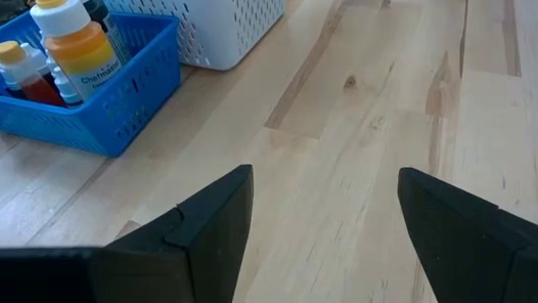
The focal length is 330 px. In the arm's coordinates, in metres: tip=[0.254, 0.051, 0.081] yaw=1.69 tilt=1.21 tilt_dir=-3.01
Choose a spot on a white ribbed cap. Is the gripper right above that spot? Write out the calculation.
White ribbed cap: at (60, 20)
Where the gripper would land: (325, 286)
Error right in the picture: about -0.147 m
Error up in the picture: about 0.114 m
Picture right, in the arm's axes = (cos(yaw), sin(yaw)) = (cos(1.69), sin(1.69)) = (-0.119, 0.993)
Picture up, in the arm's axes = (-sin(yaw), cos(yaw)) = (-0.993, -0.119)
Move = error right * picture right + error up * picture up = -0.147 * (-0.119, 0.993) + 0.114 * (-0.993, -0.119) = (-0.096, -0.160) m
Goal = tip + move = (0.254, 0.051) + (-0.096, -0.160) = (0.158, -0.109) m
Length of the move = sqrt((-0.096)^2 + (-0.160)^2) = 0.187 m
Lined up (within 0.02 m)? 0.187 >= 0.02, so no
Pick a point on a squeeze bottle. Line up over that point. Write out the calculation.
Squeeze bottle: at (76, 43)
Where the gripper would land: (325, 286)
Error right in the picture: about -0.145 m
Error up in the picture: about 0.113 m
Picture right, in the arm's axes = (cos(yaw), sin(yaw)) = (cos(1.69), sin(1.69)) = (-0.119, 0.993)
Picture up, in the arm's axes = (-sin(yaw), cos(yaw)) = (-0.993, -0.119)
Move = error right * picture right + error up * picture up = -0.145 * (-0.119, 0.993) + 0.113 * (-0.993, -0.119) = (-0.095, -0.157) m
Goal = tip + move = (0.254, 0.051) + (-0.095, -0.157) = (0.159, -0.106) m
Length of the move = sqrt((-0.095)^2 + (-0.157)^2) = 0.184 m
Already lined up (within 0.02 m)? 0.184 >= 0.02, so no
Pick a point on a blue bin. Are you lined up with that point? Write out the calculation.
Blue bin: at (96, 128)
Where the gripper would land: (325, 286)
Error right in the picture: about -0.137 m
Error up in the picture: about 0.083 m
Picture right, in the arm's axes = (cos(yaw), sin(yaw)) = (cos(1.69), sin(1.69)) = (-0.119, 0.993)
Picture up, in the arm's axes = (-sin(yaw), cos(yaw)) = (-0.993, -0.119)
Move = error right * picture right + error up * picture up = -0.137 * (-0.119, 0.993) + 0.083 * (-0.993, -0.119) = (-0.066, -0.146) m
Goal = tip + move = (0.254, 0.051) + (-0.066, -0.146) = (0.188, -0.095) m
Length of the move = sqrt((-0.066)^2 + (-0.146)^2) = 0.160 m
Lined up (within 0.02 m)? 0.160 >= 0.02, so no
